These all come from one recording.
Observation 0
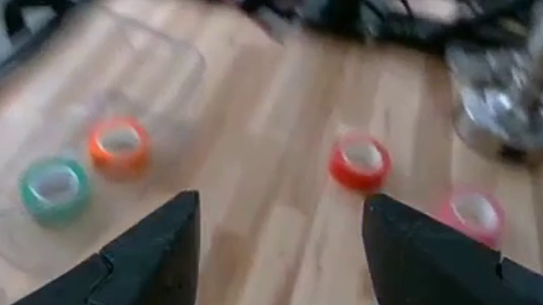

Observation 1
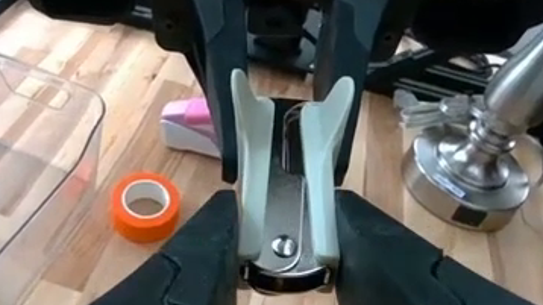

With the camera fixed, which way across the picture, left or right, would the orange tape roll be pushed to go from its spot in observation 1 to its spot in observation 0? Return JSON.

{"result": "right"}

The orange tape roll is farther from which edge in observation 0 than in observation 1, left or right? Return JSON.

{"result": "left"}

